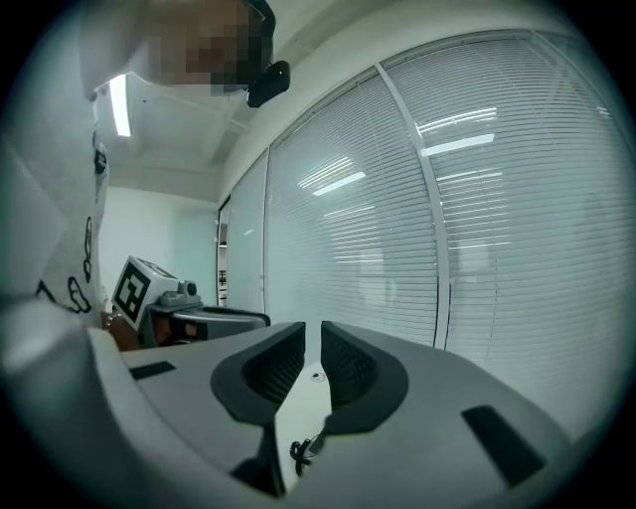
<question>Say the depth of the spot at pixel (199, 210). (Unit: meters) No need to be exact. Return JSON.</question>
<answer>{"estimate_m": 2.26}</answer>
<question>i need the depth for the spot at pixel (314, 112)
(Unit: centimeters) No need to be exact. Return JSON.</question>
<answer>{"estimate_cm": 86}</answer>
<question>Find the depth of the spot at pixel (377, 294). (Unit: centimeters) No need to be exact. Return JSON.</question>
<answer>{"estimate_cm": 55}</answer>
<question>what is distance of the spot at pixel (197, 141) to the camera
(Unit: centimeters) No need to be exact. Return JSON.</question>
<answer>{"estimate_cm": 188}</answer>
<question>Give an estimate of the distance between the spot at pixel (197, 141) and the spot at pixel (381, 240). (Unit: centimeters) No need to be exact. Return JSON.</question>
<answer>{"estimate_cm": 335}</answer>
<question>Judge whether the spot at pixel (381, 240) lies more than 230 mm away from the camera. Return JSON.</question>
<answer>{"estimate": true}</answer>
